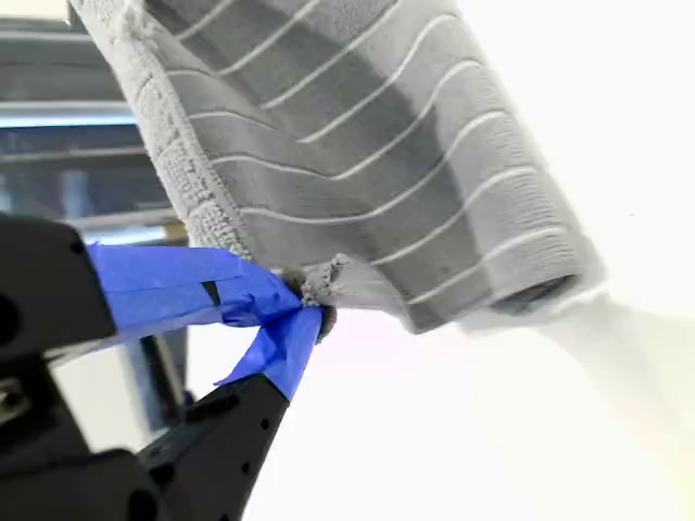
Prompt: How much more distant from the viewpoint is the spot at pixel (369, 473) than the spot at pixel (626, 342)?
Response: By about 0.16 metres.

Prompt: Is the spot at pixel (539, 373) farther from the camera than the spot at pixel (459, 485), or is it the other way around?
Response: Looks like the spot at pixel (459, 485).

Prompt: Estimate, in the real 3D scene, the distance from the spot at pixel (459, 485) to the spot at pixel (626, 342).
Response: ~0.13 metres

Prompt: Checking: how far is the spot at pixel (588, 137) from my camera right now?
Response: It's 0.17 metres away.

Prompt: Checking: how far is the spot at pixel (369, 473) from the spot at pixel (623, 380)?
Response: It comes to 0.20 metres.

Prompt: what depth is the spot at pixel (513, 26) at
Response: Somewhere near 0.19 metres.

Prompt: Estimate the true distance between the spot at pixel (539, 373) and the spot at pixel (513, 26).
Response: That's roughly 0.14 metres.

